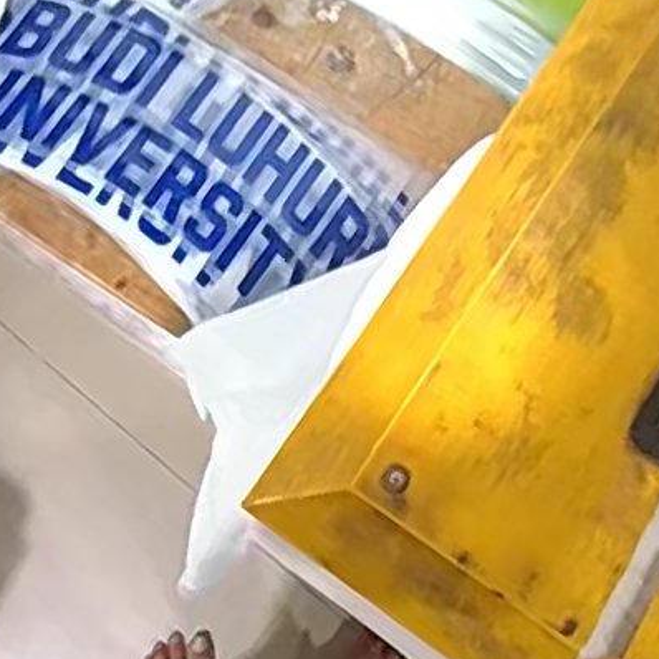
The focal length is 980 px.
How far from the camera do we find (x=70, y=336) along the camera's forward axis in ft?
4.57

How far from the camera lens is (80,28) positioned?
689 mm

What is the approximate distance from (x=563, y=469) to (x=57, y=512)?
3.477ft

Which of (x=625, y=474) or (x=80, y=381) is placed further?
(x=80, y=381)

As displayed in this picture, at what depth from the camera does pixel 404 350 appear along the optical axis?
0.49 meters

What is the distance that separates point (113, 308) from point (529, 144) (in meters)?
0.98

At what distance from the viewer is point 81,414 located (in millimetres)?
1399

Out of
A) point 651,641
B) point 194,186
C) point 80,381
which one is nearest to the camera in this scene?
point 651,641

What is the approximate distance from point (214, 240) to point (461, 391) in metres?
0.26

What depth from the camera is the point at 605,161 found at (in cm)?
49.5

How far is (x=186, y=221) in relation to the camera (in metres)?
0.68

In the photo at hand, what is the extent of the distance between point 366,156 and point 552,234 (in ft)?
0.78

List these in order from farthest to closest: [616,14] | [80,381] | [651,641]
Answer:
[80,381]
[616,14]
[651,641]

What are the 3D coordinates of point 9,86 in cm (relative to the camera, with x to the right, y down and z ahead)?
(-22.8, -17.2, 68.4)

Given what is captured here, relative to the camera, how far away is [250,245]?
2.222ft

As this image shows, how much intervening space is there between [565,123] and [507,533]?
0.21m

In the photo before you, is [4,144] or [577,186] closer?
[577,186]

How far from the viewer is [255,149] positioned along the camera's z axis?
2.248 ft

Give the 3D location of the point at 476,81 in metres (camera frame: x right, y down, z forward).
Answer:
(0.108, -0.182, 0.711)

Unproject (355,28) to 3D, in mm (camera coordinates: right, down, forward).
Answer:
(19, -222, 712)

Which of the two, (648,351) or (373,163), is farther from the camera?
(373,163)

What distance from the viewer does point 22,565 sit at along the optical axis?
138.2 centimetres

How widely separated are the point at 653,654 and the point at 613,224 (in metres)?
0.20
